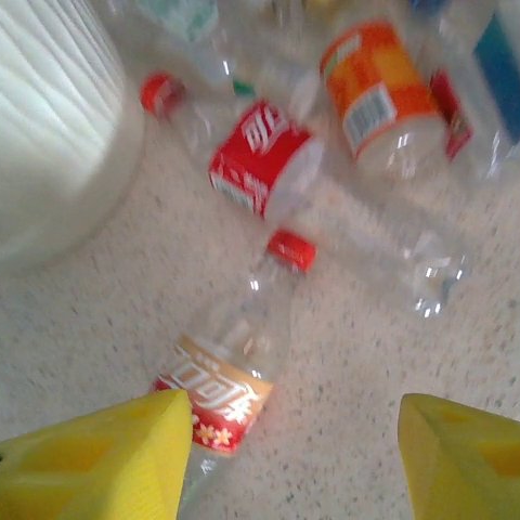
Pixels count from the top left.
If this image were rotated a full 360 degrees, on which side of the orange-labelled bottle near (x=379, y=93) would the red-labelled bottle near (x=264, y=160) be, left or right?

left

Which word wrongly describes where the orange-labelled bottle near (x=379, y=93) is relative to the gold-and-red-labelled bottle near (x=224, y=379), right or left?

left

